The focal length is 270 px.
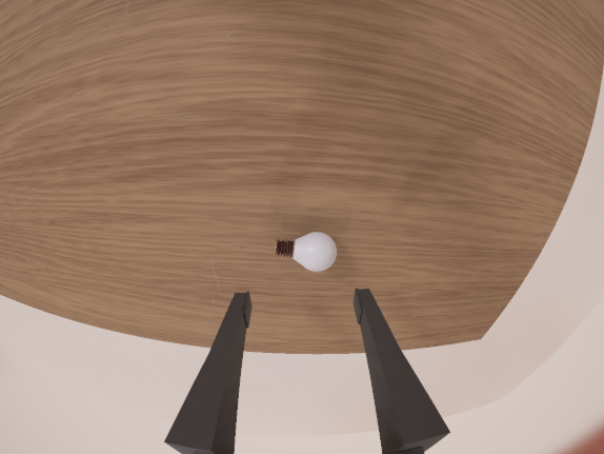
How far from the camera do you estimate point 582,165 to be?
1031 mm

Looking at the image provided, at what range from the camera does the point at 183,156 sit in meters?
0.147

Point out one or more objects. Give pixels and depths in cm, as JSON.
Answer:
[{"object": "bulb", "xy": [309, 251], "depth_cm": 15.9}]

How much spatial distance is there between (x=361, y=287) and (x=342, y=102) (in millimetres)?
140

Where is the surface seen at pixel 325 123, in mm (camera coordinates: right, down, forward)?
(13, -57, 140)

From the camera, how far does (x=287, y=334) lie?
240 millimetres

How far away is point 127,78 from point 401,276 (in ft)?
0.783

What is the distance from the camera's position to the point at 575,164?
145 mm

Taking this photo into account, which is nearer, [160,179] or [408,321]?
[160,179]

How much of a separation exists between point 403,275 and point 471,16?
194 mm

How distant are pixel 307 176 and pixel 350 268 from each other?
0.080 m

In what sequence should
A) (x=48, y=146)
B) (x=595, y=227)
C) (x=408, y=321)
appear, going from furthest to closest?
(x=595, y=227) > (x=408, y=321) > (x=48, y=146)

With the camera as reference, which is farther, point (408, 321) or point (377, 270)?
point (408, 321)

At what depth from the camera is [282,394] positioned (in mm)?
2300

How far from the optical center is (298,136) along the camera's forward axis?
0.471ft

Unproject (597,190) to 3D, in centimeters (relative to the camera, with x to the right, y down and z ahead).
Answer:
(224.2, -30.8, 111.7)

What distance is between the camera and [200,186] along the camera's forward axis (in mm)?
158

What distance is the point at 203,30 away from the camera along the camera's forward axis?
108 mm
